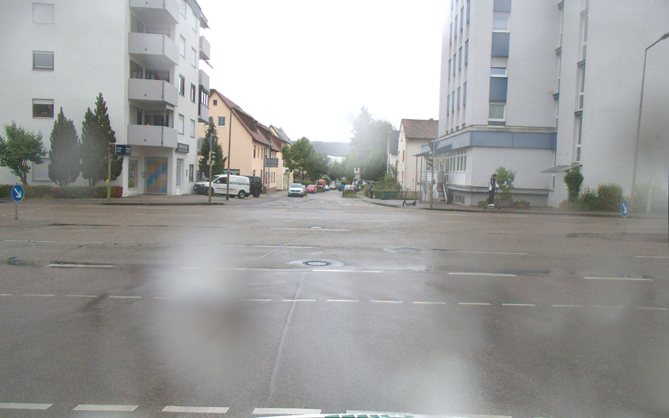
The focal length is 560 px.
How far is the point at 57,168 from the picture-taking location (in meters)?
31.4

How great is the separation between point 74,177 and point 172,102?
846cm

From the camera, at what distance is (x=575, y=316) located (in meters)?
8.02

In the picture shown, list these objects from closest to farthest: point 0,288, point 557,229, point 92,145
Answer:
point 0,288, point 557,229, point 92,145

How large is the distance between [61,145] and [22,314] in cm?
2655

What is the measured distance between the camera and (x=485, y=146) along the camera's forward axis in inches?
1466

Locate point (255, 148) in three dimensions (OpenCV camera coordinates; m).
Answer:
(-10.28, -6.57, 68.39)

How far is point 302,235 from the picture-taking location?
18.4 meters

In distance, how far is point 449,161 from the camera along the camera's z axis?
151 ft

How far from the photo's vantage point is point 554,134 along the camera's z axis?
36.7 m

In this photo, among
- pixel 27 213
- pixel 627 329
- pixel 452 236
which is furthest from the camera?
pixel 27 213

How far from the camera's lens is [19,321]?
728 cm

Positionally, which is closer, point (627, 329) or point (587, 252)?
point (627, 329)

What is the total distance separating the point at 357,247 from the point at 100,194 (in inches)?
880

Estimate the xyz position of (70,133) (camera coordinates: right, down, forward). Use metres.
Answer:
(-15.09, -3.82, 31.52)

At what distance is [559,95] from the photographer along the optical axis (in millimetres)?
36150

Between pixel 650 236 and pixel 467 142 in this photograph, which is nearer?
pixel 650 236

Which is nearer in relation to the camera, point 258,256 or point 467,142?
point 258,256

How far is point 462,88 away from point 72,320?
121 feet

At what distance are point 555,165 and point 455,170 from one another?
896 cm

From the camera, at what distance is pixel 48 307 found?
8269 mm

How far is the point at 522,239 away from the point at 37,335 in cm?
1531

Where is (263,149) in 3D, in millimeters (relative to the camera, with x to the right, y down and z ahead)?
(-10272, -7177, 76056)
